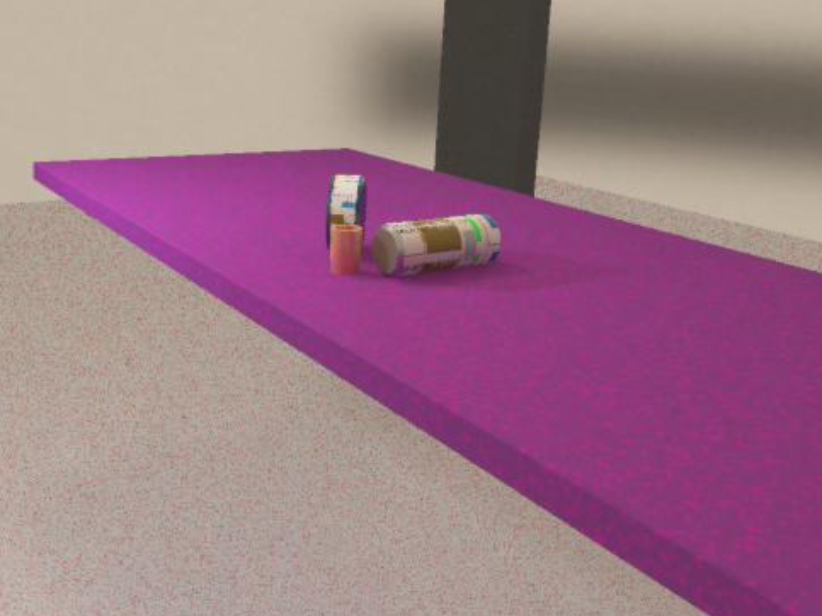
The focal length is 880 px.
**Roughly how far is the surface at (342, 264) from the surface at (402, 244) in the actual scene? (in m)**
0.066 metres

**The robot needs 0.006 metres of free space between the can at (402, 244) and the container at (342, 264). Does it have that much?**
yes

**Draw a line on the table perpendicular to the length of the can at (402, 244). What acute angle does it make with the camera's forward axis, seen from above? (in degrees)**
36 degrees

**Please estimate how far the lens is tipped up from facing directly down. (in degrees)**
72 degrees

